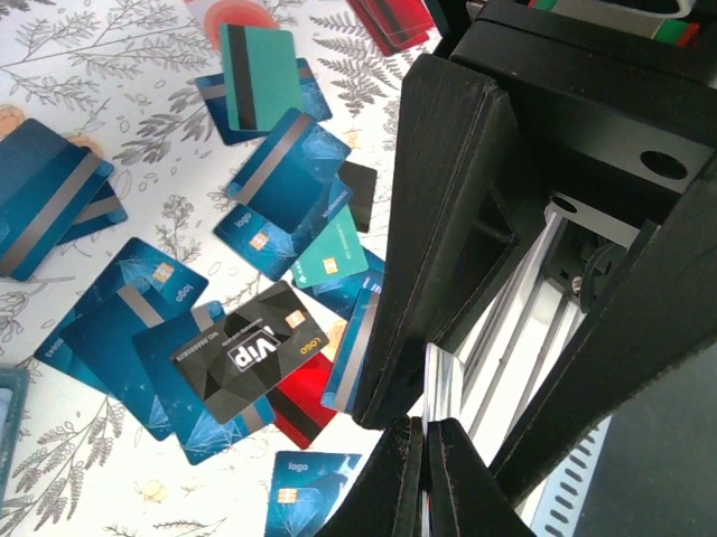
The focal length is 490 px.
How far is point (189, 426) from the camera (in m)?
0.287
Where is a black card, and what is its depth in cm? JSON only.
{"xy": [255, 347], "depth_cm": 31.2}
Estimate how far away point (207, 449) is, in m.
0.288
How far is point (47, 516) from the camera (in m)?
0.252
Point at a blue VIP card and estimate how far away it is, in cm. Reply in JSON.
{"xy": [206, 436], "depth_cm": 28.9}
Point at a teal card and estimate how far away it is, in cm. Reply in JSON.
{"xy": [331, 260], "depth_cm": 34.7}
